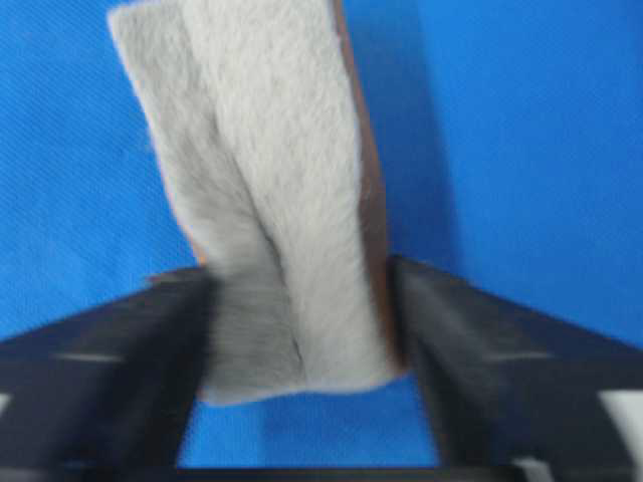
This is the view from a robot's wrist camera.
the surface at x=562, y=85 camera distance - 18.9 cm
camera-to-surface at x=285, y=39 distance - 15.1 cm
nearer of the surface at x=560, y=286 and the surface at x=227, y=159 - the surface at x=227, y=159
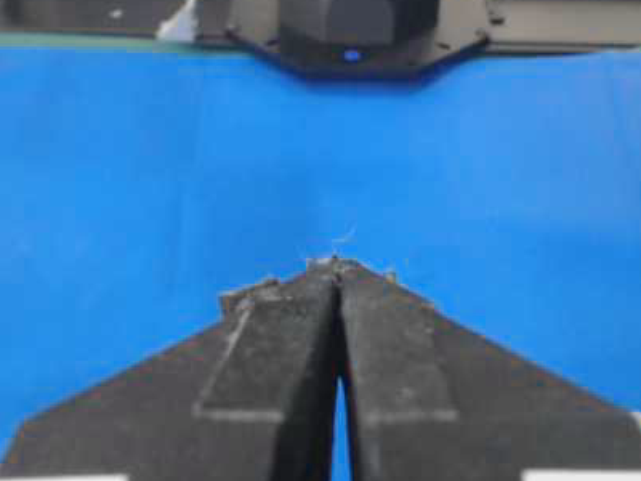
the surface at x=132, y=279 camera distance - 57.6 cm
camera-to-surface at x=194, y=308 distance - 55.7 cm
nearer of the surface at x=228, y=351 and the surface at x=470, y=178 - the surface at x=228, y=351
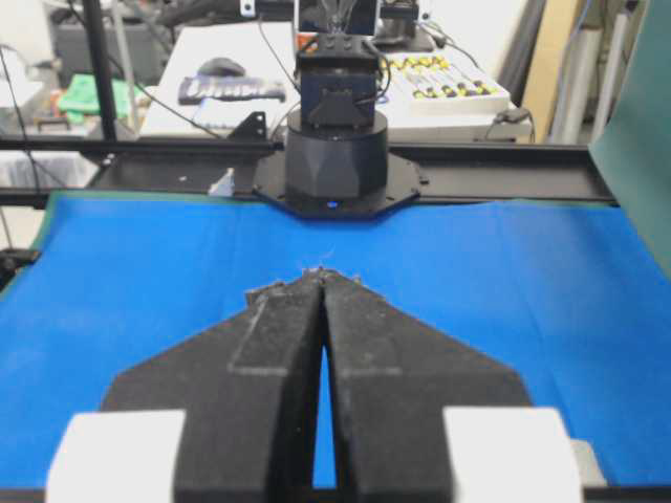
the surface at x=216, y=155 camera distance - 93.8 cm
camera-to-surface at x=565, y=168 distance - 94.0 cm
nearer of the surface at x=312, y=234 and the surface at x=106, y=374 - the surface at x=106, y=374
